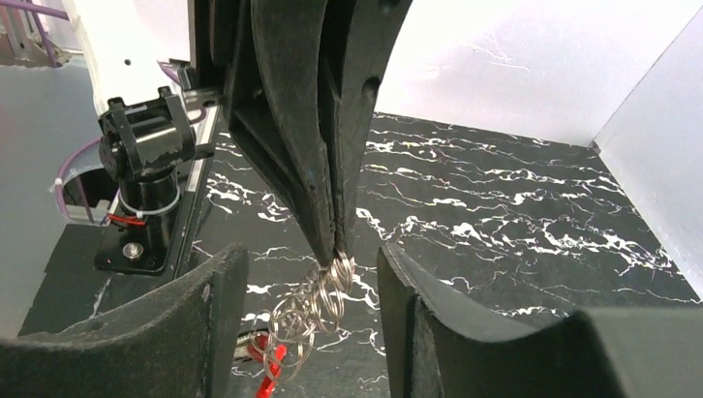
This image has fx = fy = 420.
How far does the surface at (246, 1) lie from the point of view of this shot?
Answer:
4.6 inches
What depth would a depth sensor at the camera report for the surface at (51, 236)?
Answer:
16.8 inches
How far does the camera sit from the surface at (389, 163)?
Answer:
25.8 inches
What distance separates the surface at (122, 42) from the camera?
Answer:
14.7 inches
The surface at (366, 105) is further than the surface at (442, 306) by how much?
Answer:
2.9 inches
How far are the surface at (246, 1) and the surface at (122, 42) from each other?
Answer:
12.8 inches
